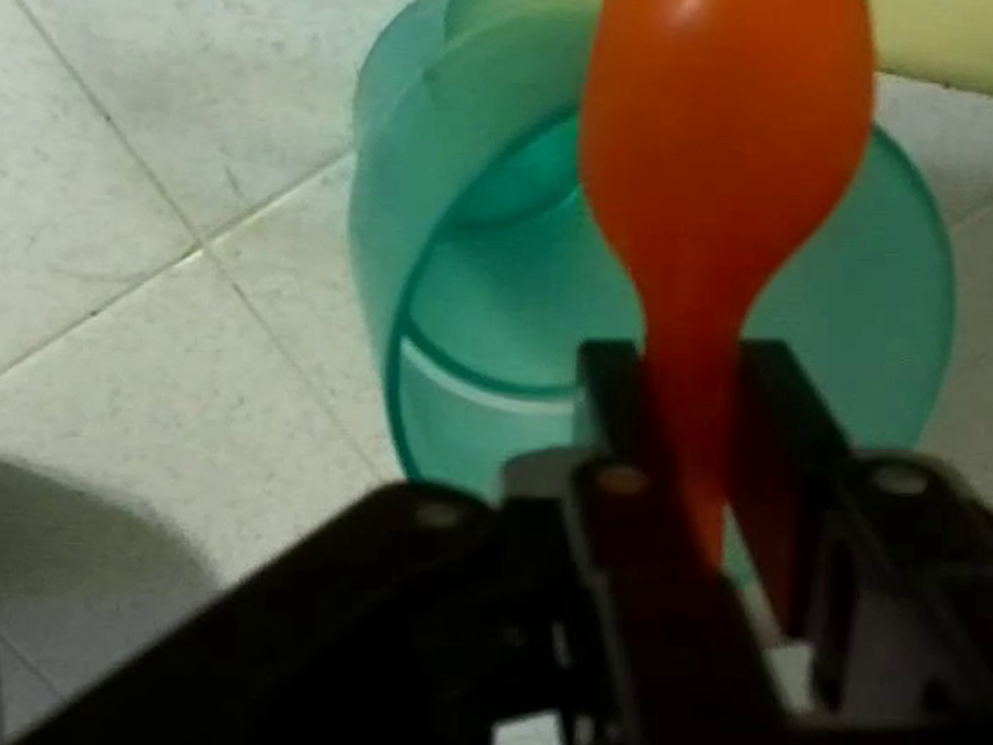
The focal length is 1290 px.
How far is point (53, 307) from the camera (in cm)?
31.3
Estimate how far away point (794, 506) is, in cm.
13.6
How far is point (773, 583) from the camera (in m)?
0.145
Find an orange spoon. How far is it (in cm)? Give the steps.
Location: (728, 88)
Edges: (582, 169), (824, 217)
Size in the image = √((824 - 582)² + (217 - 169)²) = 247 px
Physical size ≈ 2.9 cm
Distance from the camera = focal length × physical size / size in the image = 1290 × 2.9 / 247 = 15.1 cm
